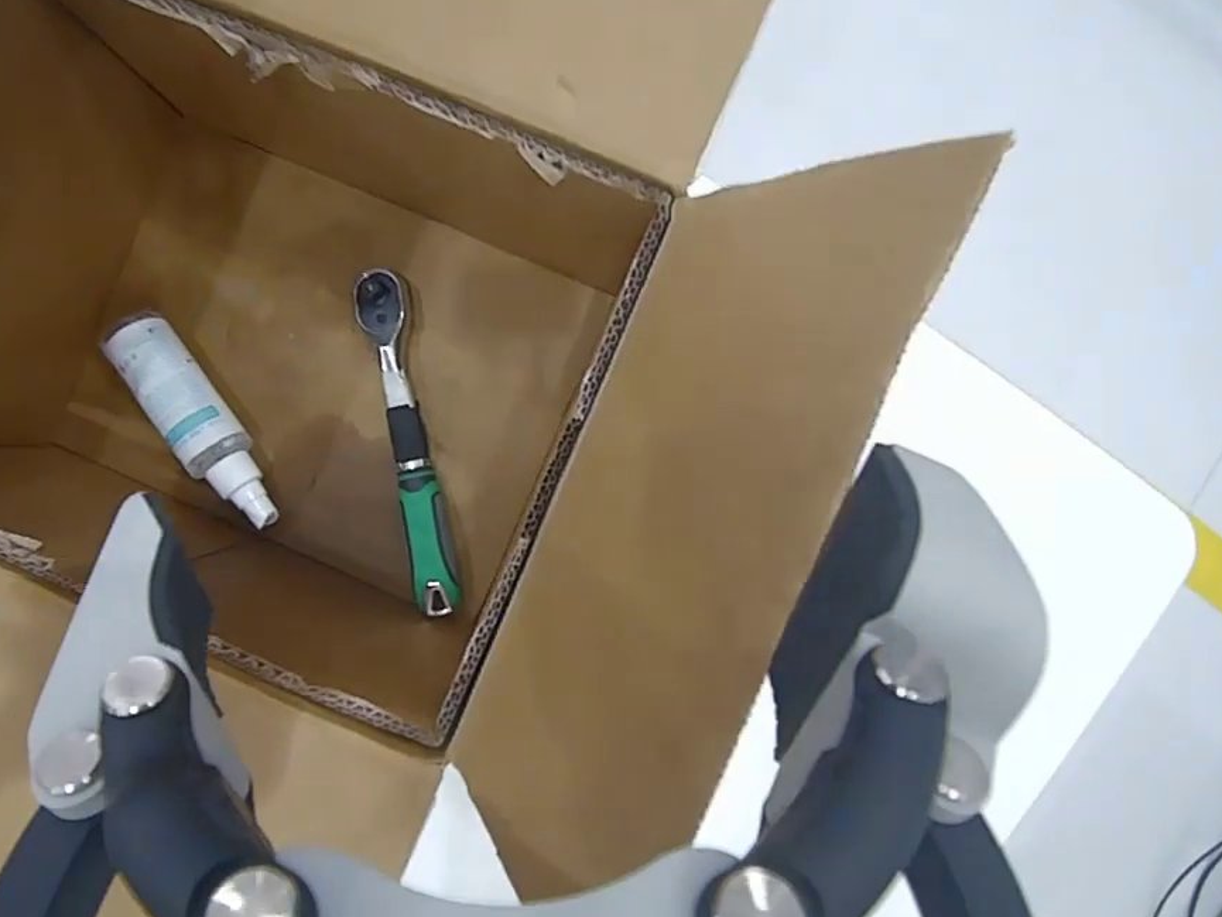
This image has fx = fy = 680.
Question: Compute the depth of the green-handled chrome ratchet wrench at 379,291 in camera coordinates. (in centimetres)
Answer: Depth: 38.8 cm.

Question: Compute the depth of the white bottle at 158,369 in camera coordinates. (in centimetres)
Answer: Depth: 36.5 cm.

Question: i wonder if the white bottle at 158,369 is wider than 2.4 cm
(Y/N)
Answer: Y.

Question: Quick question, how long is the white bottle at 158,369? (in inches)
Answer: Best guess, 5.4 in.

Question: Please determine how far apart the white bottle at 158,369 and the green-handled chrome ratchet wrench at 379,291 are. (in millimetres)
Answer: approx 125 mm

